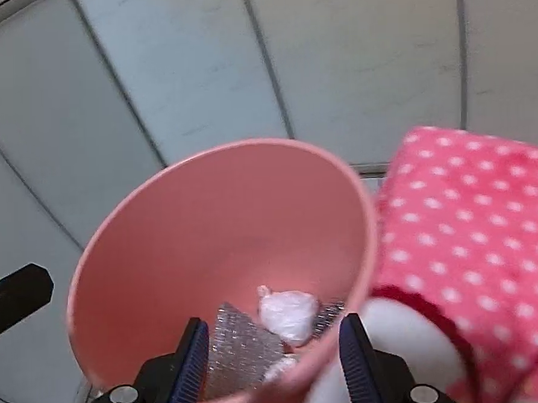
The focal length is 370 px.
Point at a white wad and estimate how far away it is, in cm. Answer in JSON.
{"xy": [286, 311], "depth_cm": 39.9}
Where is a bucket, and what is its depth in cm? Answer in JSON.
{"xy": [224, 229], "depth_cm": 35.8}
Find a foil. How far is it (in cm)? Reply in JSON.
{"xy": [238, 350], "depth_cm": 33.9}
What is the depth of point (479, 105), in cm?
66.5
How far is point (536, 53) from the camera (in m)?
0.533
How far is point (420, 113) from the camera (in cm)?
72.2
